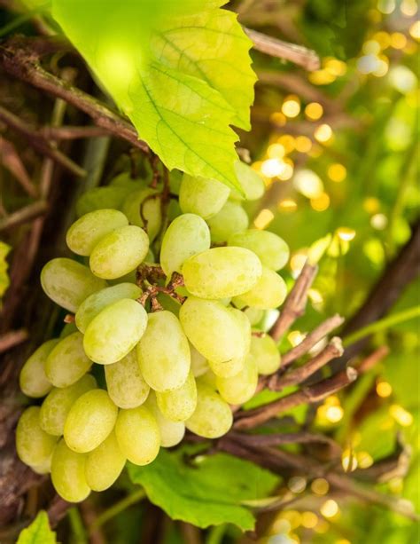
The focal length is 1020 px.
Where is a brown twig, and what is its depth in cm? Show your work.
Position in the image: (295, 399)
Opposite edges: (234, 425), (356, 374)
Apparent size = sqrt((356 - 234)^2 + (425 - 374)^2) = 132 px
True size: about 5.2 cm
Distance = focal length * true size / apparent size = 1020 * 5.2 / 132 = 40.2 cm
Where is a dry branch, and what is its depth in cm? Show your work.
Position in the image: (283, 50)
Opposite edges: (244, 29), (320, 65)
Apparent size = sqrt((320 - 244)^2 + (65 - 29)^2) = 84 px
True size: about 3.3 cm
Distance = focal length * true size / apparent size = 1020 * 3.3 / 84 = 40.1 cm
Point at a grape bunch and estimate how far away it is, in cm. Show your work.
Position in the image: (149, 329)
Opposite edges: (56, 489), (245, 164)
Apparent size = sqrt((245 - 56)^2 + (489 - 164)^2) = 376 px
True size: about 12.6 cm
Distance = focal length * true size / apparent size = 1020 * 12.6 / 376 = 34.2 cm
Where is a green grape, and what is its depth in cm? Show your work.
Position in the image: (164, 352)
Opposite edges: (162, 311), (166, 390)
Apparent size = sqrt((166 - 162)^2 + (390 - 311)^2) = 79 px
True size: about 2.5 cm
Distance = focal length * true size / apparent size = 1020 * 2.5 / 79 = 32.3 cm
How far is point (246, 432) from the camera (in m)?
0.431
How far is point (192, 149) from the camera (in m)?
0.326
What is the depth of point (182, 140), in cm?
32.6
